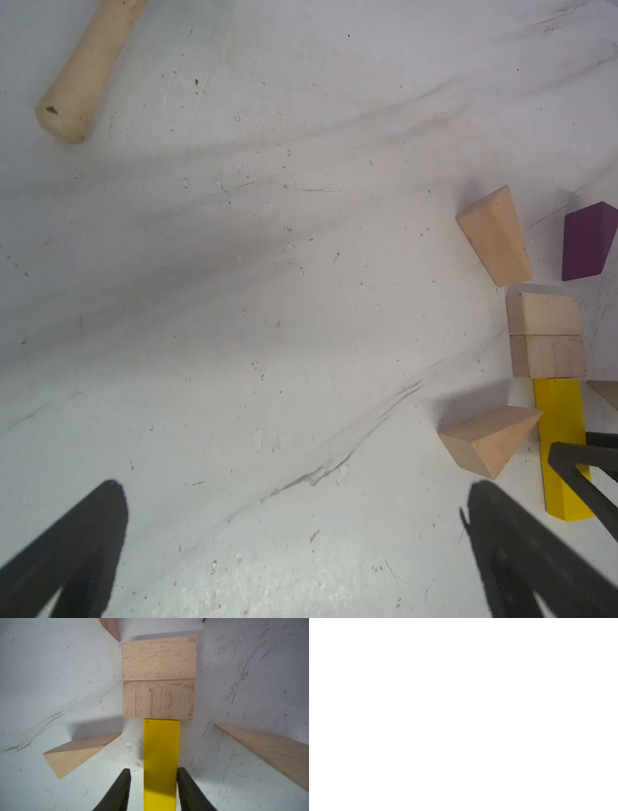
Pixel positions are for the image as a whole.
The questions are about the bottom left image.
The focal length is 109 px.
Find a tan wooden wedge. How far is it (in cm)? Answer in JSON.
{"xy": [75, 753], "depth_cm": 9.2}
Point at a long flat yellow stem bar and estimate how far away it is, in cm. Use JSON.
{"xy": [161, 751], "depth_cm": 9.0}
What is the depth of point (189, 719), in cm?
8.6
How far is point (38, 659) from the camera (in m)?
0.122
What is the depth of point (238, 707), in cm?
9.2
